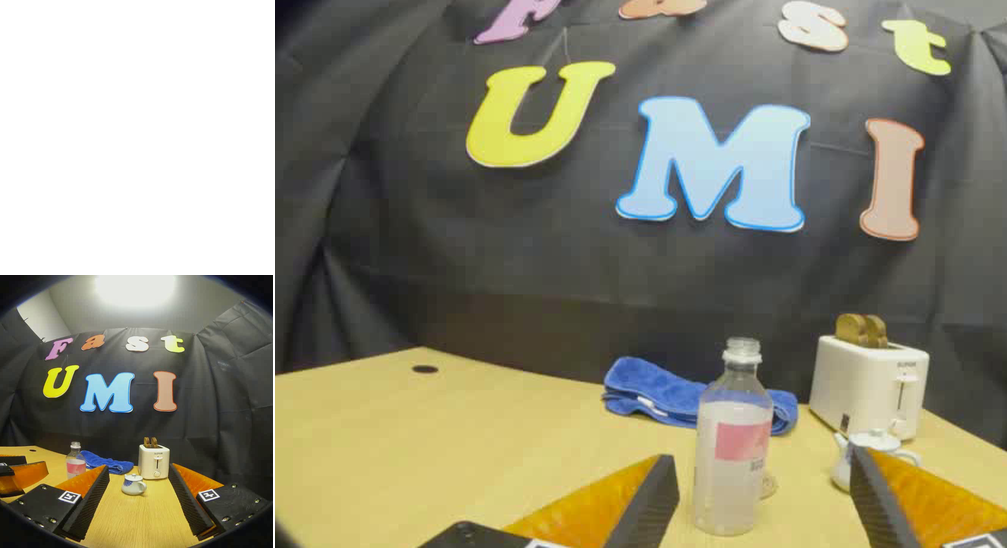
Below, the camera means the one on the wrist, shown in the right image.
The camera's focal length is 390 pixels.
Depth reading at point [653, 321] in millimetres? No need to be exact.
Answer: 772 mm
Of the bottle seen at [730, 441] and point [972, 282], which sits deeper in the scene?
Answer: point [972, 282]
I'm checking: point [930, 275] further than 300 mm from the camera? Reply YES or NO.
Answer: YES
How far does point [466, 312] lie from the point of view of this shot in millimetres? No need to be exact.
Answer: 886 mm
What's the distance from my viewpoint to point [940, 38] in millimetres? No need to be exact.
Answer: 664 mm
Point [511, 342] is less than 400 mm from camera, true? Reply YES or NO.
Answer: NO
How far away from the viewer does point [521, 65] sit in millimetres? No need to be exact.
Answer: 939 mm
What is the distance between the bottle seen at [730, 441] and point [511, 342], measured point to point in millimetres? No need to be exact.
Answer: 685 mm
